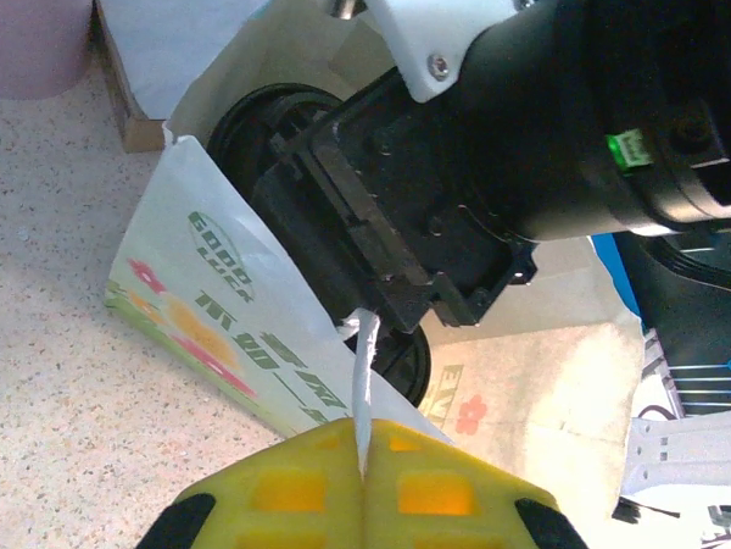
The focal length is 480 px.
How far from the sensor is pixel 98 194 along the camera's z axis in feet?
1.158

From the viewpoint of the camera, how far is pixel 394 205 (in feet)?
0.359

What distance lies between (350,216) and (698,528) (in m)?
0.817

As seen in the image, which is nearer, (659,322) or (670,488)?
(670,488)

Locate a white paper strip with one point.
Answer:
[366, 370]

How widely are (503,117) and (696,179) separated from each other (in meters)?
0.038

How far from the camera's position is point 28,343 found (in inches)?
12.31

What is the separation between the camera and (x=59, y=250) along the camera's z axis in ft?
1.091

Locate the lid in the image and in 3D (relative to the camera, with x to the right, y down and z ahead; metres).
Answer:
[251, 123], at (-0.046, -0.061, 0.191)

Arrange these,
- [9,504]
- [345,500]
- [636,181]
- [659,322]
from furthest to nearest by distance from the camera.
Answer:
[659,322], [9,504], [636,181], [345,500]

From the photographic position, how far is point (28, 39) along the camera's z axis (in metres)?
0.288

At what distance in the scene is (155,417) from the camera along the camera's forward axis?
0.343 metres

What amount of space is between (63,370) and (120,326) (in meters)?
0.045

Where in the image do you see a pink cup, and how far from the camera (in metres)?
(27, 34), 0.284 metres

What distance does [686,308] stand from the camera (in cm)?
66.4

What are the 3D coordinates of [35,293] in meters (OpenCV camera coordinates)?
(-0.228, 0.013, 0.320)

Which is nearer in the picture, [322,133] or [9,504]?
[322,133]

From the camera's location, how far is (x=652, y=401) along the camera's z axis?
66.7 centimetres

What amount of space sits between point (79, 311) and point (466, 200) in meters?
0.316

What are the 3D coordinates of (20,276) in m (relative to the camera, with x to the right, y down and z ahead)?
(-0.237, 0.001, 0.317)
